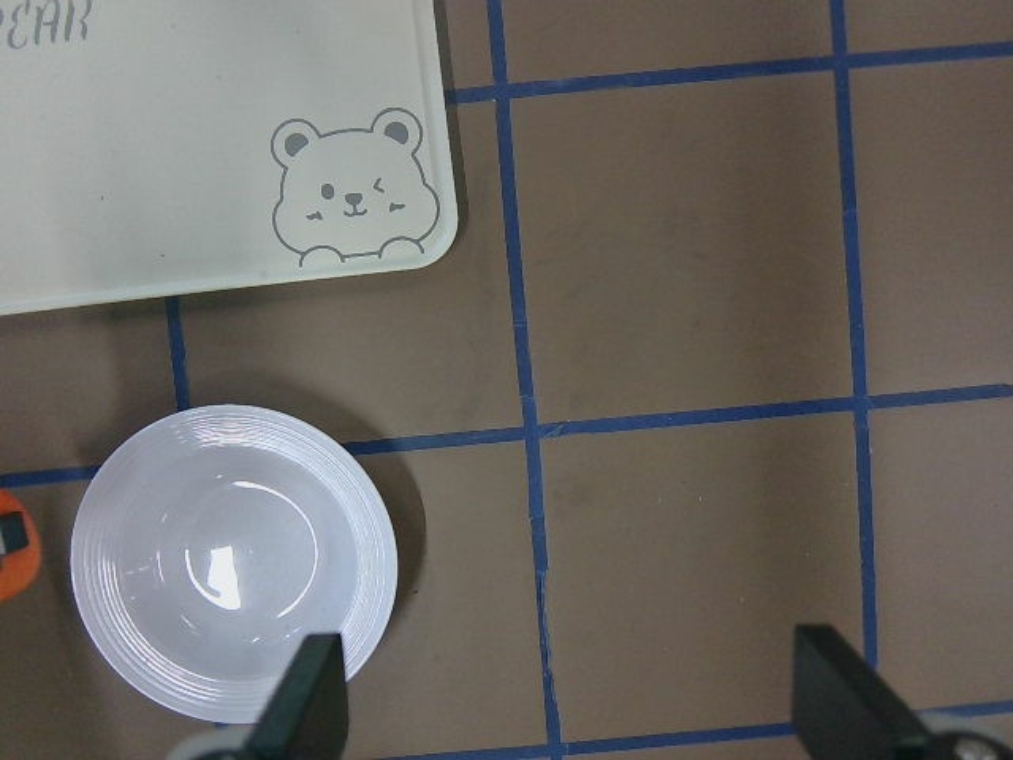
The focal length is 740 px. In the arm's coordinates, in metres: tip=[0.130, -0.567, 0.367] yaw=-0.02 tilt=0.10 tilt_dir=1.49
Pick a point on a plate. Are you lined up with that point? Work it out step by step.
Plate: at (233, 537)
Going straight down, the gripper lands at: (525, 453)
Error right in the picture ≈ -0.211 m
Error up in the picture ≈ -0.055 m
Picture right, in the arm's axes = (cos(yaw), sin(yaw)) = (cos(-0.02), sin(-0.02)) = (1.000, -0.020)
Picture up, in the arm's axes = (-sin(yaw), cos(yaw)) = (0.020, 1.000)
Move = error right × picture right + error up × picture up = -0.211 × (1.000, -0.020) + (-0.055) × (0.020, 1.000) = (-0.212, -0.051) m
Target = tip + move = (0.130, -0.567) + (-0.212, -0.051) = (-0.082, -0.618) m
Length of the move = √((-0.212)² + (-0.051)²) = 0.218 m
Lined up (within 0.02 m)? 0.218 ≥ 0.02, so no
